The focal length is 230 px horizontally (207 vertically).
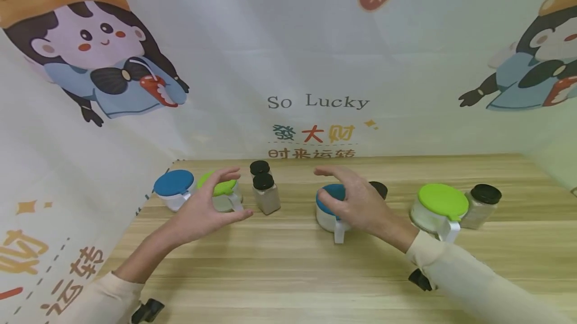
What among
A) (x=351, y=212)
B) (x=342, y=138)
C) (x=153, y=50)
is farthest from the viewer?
(x=342, y=138)

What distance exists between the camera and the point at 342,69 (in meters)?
0.42

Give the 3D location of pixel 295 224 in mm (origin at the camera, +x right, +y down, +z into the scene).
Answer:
(-1, 153, 499)

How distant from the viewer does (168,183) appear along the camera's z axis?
20.31 inches

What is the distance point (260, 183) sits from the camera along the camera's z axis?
492 millimetres

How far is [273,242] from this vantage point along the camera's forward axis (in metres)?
0.47

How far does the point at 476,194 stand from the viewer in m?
0.42

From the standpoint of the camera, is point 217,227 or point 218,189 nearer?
point 217,227

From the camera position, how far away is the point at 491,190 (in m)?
0.42

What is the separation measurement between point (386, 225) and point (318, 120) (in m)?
0.31

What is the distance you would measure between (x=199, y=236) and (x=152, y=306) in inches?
5.21

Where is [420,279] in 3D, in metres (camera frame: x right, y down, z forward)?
(0.178, 0.188, 0.333)

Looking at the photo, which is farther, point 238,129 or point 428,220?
point 238,129

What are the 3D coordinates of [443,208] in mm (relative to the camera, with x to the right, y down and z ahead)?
(264, 95, 416)

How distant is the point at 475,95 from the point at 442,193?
9.47 inches

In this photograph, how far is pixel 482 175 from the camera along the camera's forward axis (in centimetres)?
57.5

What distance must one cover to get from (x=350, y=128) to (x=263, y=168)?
0.23m

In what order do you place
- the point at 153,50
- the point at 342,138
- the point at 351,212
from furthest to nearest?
1. the point at 342,138
2. the point at 153,50
3. the point at 351,212

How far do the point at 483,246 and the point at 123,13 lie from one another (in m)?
0.79

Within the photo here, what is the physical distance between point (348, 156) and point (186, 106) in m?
0.45

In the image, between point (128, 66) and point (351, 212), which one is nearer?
point (351, 212)

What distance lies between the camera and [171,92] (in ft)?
1.70

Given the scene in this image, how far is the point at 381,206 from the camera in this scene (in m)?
0.34
